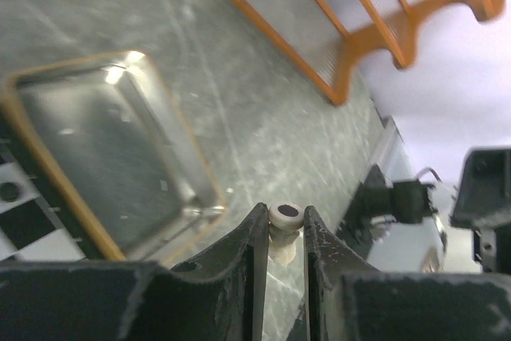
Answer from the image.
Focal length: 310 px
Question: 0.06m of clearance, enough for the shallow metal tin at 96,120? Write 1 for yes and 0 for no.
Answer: 0

